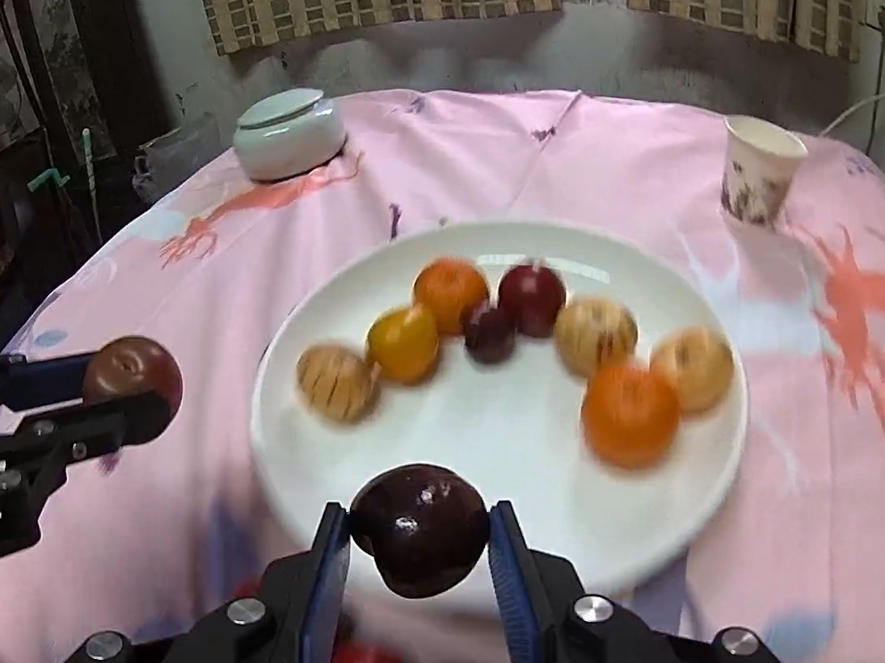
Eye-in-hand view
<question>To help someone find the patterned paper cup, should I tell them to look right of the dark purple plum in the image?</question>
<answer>Yes.</answer>
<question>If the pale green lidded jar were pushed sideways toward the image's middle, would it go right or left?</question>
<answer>Right.</answer>
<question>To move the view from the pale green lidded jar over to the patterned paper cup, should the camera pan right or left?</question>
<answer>Right.</answer>
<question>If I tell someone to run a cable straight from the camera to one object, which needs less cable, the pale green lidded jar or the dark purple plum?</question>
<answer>The dark purple plum.</answer>
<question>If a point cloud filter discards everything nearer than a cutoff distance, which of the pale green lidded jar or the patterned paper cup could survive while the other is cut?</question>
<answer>The pale green lidded jar.</answer>
